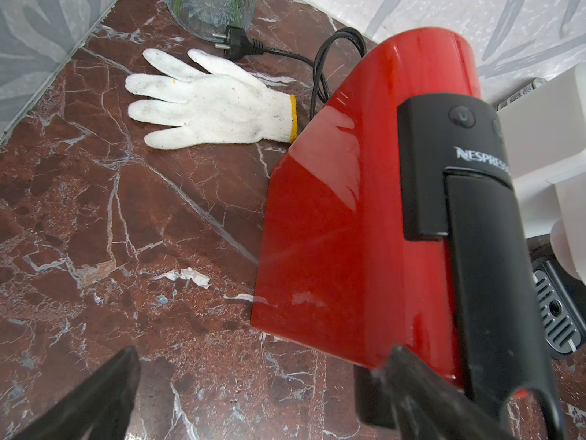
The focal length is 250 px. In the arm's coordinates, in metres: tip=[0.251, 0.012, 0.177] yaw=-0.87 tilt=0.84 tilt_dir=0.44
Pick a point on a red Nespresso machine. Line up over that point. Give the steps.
Red Nespresso machine: at (394, 263)
Where the gripper would land: (216, 329)
Error right in the picture ≈ 0.059 m
Error up in the picture ≈ 0.034 m
Picture right, in the arm's axes = (cos(yaw), sin(yaw)) = (cos(-0.87), sin(-0.87)) = (0.645, -0.764)
Picture up, in the arm's axes = (-sin(yaw), cos(yaw)) = (0.764, 0.645)
Move = error right × picture right + error up × picture up = 0.059 × (0.645, -0.764) + 0.034 × (0.764, 0.645) = (0.064, -0.023) m
Goal = tip + move = (0.251, 0.012) + (0.064, -0.023) = (0.315, -0.011) m
Length of the move = √(0.064² + (-0.023)²) = 0.068 m
Already lined up (within 0.02 m)? 0.068 ≥ 0.02, so no
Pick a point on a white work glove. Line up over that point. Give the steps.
White work glove: at (221, 107)
Where the gripper would land: (216, 329)
Error right in the picture ≈ -0.009 m (measured parallel to the ground, though from here the point appears right of the landing spot)
Error up in the picture ≈ 0.243 m
Picture right, in the arm's axes = (cos(yaw), sin(yaw)) = (cos(-0.87), sin(-0.87)) = (0.645, -0.764)
Picture up, in the arm's axes = (-sin(yaw), cos(yaw)) = (0.764, 0.645)
Move = error right × picture right + error up × picture up = -0.009 × (0.645, -0.764) + 0.243 × (0.764, 0.645) = (0.180, 0.164) m
Goal = tip + move = (0.251, 0.012) + (0.180, 0.164) = (0.431, 0.176) m
Length of the move = √(0.180² + 0.164²) = 0.244 m
Already lined up (within 0.02 m)? 0.244 ≥ 0.02, so no
